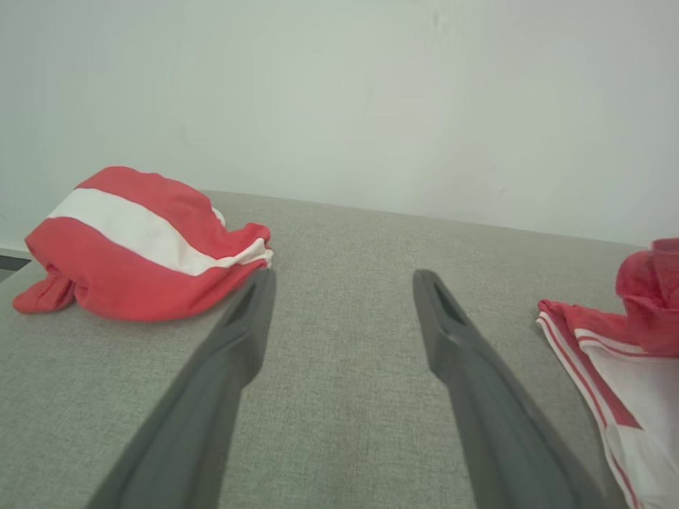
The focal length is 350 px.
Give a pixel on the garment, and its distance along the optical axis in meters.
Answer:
(656, 367), 0.242 meters

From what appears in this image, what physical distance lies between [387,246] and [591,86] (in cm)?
47.2

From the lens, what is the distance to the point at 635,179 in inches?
23.93

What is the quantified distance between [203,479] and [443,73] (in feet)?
2.033

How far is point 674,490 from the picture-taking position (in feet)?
0.572

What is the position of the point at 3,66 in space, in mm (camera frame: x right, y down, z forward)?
(-596, -337, 571)

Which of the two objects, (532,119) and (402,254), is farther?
(532,119)

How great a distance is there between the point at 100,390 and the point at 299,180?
0.503 metres

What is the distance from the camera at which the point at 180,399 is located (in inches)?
2.49

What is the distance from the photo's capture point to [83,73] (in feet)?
1.885

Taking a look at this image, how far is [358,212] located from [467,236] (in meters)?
0.137

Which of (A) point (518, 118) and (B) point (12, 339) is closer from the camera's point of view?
(B) point (12, 339)

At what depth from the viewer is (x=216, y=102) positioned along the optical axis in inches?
23.15

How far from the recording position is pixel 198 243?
11.23 inches

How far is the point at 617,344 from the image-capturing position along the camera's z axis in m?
0.249

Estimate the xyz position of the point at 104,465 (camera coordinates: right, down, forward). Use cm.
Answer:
(-12.1, 10.8, 16.3)

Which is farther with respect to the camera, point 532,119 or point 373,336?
point 532,119

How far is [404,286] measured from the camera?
0.988 feet
